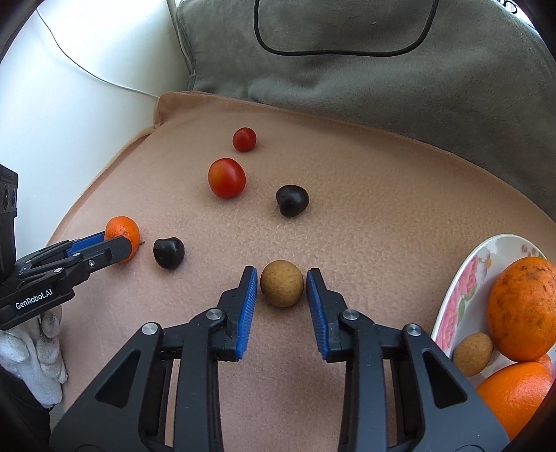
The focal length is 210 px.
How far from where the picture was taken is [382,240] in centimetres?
13.5

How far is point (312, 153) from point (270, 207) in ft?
0.236

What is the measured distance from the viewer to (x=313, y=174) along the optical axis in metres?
0.180

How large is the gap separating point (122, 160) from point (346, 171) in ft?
1.037

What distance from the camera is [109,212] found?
19.5cm

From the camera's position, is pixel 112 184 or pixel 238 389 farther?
pixel 112 184

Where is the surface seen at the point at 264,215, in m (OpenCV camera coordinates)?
(-0.011, -0.003, 0.163)

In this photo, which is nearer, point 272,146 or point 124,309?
point 124,309

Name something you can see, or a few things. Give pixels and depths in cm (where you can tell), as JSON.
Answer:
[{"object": "peach fleece cloth", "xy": [382, 194], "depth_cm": 15.7}, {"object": "white floral plate", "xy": [462, 292]}]

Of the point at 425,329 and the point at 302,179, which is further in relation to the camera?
the point at 302,179

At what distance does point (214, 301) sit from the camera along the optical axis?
0.128 m

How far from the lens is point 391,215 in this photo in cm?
14.5

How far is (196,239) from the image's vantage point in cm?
15.9

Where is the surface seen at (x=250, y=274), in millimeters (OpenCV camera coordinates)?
(-15, 29, 111)

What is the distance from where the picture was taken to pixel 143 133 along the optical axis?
10.95 inches

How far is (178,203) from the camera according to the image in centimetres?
18.4

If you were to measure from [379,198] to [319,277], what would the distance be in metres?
0.087

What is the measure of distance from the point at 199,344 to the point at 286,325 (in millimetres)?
66
